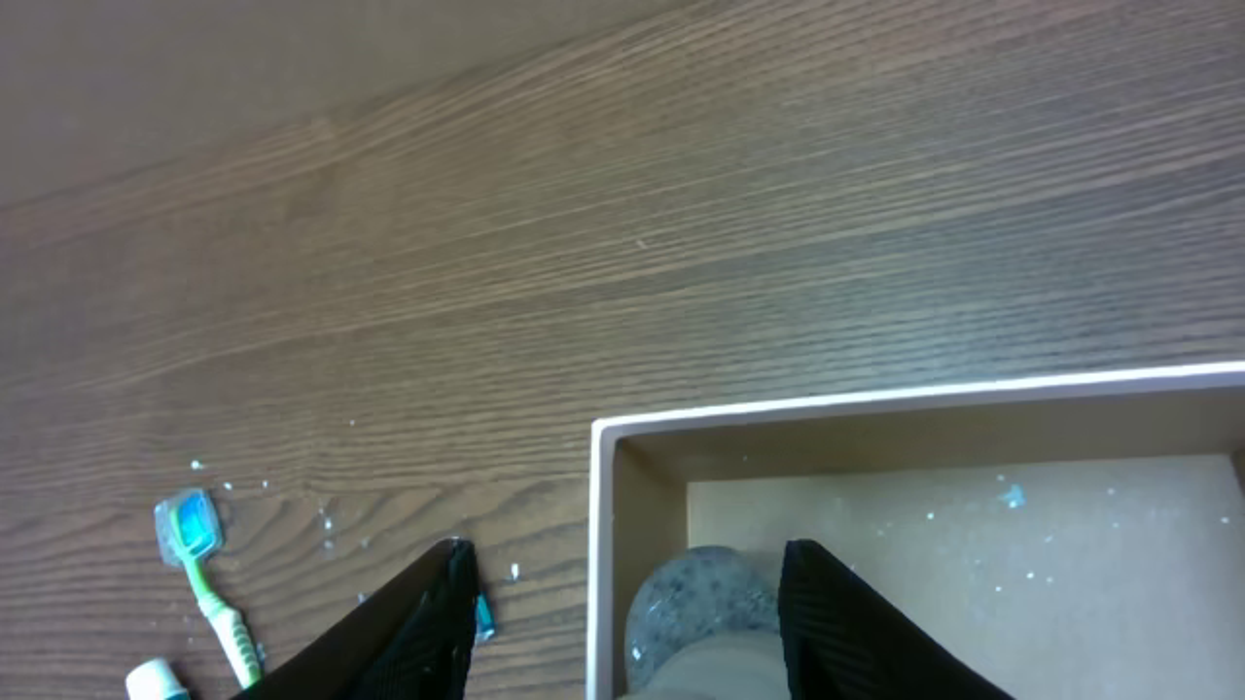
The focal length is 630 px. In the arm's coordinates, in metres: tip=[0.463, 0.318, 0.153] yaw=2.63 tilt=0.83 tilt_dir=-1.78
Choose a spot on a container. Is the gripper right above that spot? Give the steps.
Container: at (1026, 502)
Spot straight below the gripper: (694, 581)
Error right in the picture ≈ 0.098 m
Error up in the picture ≈ 0.026 m
Picture right, in the arm's axes = (cos(yaw), sin(yaw)) = (cos(2.63), sin(2.63)) = (-0.872, 0.490)
Picture up, in the arm's axes = (-sin(yaw), cos(yaw)) = (-0.490, -0.872)
Move = error right · picture right + error up · picture up = 0.098 · (-0.872, 0.490) + 0.026 · (-0.490, -0.872) = (-0.098, 0.025) m
Goal = tip + move = (0.463, 0.318) + (-0.098, 0.025) = (0.365, 0.343) m
Distance to move = √((-0.098)² + 0.025²) = 0.101 m
Lined up (within 0.02 m)? 0.101 ≥ 0.02, so no
